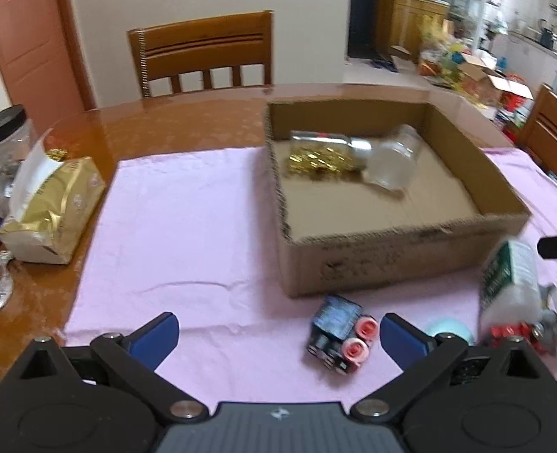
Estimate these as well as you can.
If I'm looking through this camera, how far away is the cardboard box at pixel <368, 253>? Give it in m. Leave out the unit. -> 0.24
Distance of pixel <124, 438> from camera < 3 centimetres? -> No.
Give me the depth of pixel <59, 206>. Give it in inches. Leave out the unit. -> 11
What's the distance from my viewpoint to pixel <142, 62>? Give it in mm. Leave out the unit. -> 689
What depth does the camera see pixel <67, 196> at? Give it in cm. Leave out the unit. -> 30
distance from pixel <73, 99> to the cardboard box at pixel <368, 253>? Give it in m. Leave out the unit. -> 2.19
